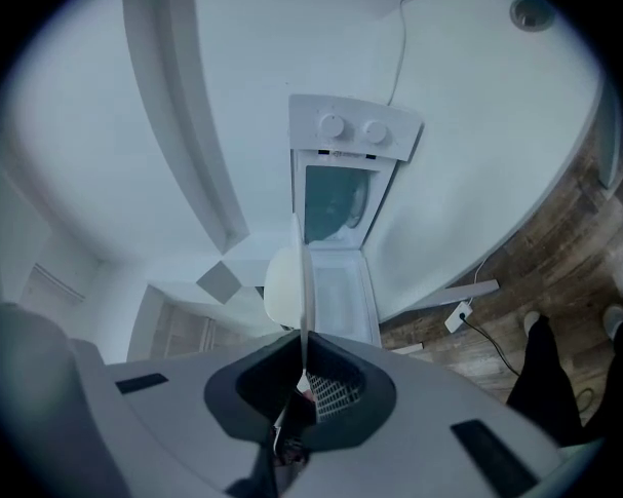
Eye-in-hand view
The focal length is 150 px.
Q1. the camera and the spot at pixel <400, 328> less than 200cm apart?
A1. yes

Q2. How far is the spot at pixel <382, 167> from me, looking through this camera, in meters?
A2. 0.317m

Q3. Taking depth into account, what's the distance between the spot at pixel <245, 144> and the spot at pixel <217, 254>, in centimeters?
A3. 62.1cm

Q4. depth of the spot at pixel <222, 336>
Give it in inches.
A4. 108.7in

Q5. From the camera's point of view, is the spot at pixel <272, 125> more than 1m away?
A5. no

